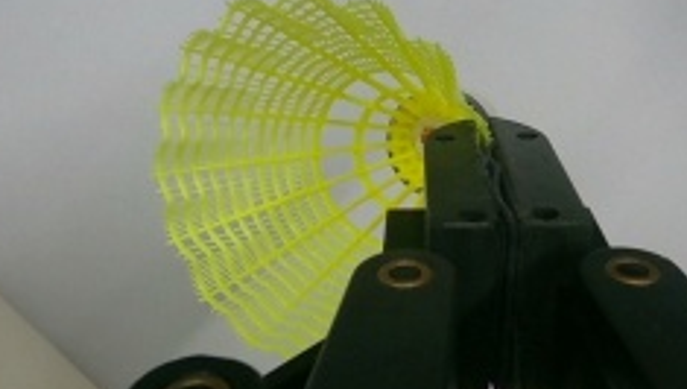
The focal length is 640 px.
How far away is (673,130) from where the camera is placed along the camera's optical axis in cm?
25.8

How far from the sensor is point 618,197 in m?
0.252

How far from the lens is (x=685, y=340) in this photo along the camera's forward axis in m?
0.062

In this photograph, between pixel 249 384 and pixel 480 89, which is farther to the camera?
pixel 480 89

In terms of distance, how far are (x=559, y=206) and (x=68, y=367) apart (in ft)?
0.660

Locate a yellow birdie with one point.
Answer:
(299, 191)

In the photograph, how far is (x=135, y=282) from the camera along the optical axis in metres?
0.246

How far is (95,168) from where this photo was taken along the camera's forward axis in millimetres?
256

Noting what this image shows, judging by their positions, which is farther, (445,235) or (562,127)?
(562,127)

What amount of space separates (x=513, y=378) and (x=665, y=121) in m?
0.216

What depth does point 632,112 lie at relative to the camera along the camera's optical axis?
0.853 ft

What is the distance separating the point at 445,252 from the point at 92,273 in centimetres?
19.2

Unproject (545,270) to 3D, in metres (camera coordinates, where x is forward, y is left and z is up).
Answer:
(0.084, -0.028, -0.010)

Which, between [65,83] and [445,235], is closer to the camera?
[445,235]

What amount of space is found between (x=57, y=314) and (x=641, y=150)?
0.778 feet

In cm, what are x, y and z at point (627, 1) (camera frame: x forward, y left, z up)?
(27.1, -12.8, 8.7)

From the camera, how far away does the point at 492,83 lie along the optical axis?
0.263m

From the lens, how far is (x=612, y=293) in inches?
2.79
